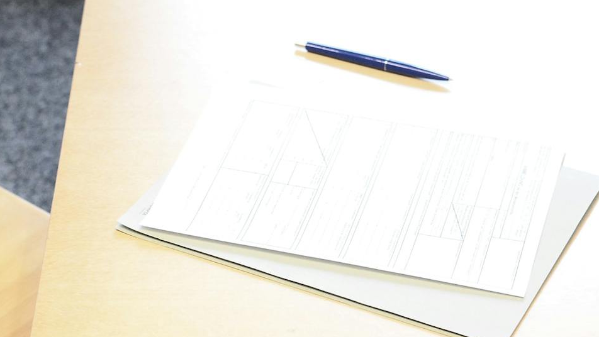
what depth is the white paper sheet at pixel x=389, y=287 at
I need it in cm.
124.9 cm

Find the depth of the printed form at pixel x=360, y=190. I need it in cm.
132.8 cm

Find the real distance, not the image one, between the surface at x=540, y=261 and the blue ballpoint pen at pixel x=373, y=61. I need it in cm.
27.5 cm

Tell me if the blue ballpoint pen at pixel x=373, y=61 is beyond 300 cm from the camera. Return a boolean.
false

